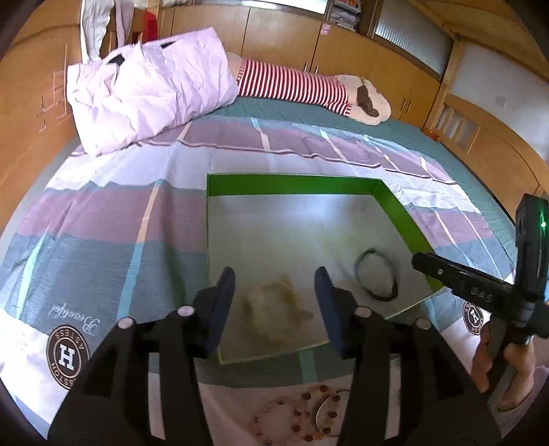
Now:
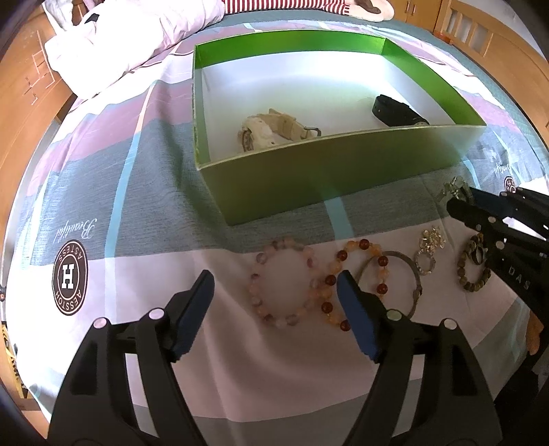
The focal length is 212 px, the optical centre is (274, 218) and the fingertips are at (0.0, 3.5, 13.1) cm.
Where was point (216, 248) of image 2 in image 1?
[217, 385]
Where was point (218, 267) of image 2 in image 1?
[219, 399]
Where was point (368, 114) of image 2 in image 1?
[352, 272]
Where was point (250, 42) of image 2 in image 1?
[259, 181]
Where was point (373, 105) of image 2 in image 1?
[359, 262]
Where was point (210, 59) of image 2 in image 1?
[220, 190]
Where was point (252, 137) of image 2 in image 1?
[252, 312]
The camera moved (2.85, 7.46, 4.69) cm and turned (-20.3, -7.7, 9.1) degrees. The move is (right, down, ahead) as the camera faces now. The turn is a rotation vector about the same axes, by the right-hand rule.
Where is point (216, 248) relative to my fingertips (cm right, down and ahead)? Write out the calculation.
Same point in image 1: (217, 385)
Lens distortion: too large to triangulate
Estimated depth: about 13.7 cm
Right of the camera: about -3.9 cm
Down from the camera: about 2.0 cm
Offset = (right, down, depth) - fingertips = (-3.9, 2.0, 13.7) - (0.0, 3.5, 13.1) = (-3.9, -1.5, 0.6) cm
Would closing now pinch that exact spot? maybe
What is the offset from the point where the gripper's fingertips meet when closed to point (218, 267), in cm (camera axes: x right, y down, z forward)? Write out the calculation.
Same point in image 1: (219, 399)
Lens distortion: too large to triangulate
Estimated depth: about 13.3 cm
Right of the camera: about -3.7 cm
Down from the camera: about 3.2 cm
Offset = (right, down, depth) - fingertips = (-3.7, 3.2, 13.3) - (0.0, 3.5, 13.1) = (-3.7, -0.3, 0.2) cm
Would closing now pinch that exact spot? maybe
